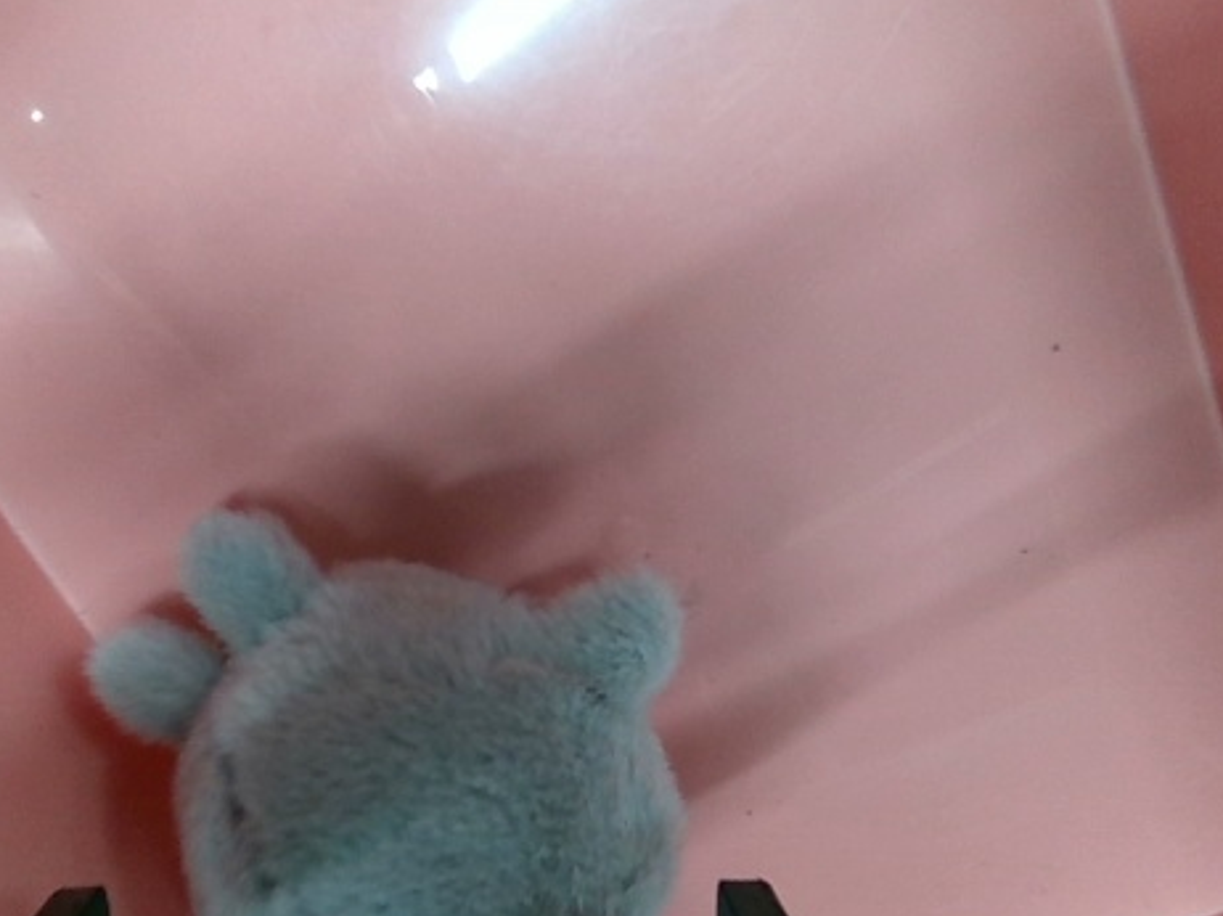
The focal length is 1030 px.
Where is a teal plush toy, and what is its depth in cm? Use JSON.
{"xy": [432, 808], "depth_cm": 15.5}
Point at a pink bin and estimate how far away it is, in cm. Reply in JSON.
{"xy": [832, 258], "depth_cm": 18.1}
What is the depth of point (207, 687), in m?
0.19
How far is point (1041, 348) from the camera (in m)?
0.19
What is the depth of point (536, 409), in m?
0.19
